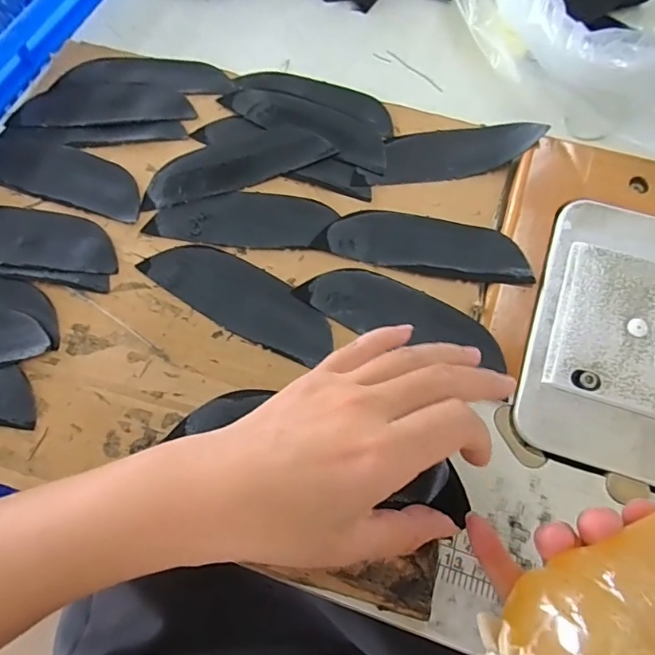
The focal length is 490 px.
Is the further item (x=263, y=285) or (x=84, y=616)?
(x=84, y=616)

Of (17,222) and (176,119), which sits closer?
(17,222)

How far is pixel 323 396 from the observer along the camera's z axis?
20.2cm

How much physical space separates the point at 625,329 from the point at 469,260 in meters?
0.106

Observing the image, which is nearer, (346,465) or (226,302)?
(346,465)

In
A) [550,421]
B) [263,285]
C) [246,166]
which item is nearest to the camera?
[550,421]

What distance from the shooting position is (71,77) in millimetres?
419

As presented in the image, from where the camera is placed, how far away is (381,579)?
10.43 inches

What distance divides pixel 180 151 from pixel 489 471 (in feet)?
1.060

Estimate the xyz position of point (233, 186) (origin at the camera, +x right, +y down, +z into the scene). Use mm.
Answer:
(-72, -108, 373)

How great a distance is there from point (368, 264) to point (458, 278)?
0.063 metres

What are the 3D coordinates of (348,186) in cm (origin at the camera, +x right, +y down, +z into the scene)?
(1.6, -10.7, 37.1)

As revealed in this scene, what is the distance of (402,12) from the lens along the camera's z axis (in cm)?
46.6

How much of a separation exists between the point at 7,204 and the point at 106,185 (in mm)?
73

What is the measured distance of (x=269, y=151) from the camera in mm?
384

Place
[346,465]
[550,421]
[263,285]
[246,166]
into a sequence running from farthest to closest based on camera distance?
[246,166] > [263,285] > [550,421] > [346,465]

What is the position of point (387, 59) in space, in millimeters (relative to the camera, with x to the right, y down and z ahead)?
(55, -244, 444)

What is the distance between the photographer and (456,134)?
388 millimetres

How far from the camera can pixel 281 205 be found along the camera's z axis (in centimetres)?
36.6

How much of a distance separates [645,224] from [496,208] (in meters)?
0.098

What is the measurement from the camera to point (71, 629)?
411 mm

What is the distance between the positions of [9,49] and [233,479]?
44.0 cm

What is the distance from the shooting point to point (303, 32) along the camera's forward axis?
17.96 inches
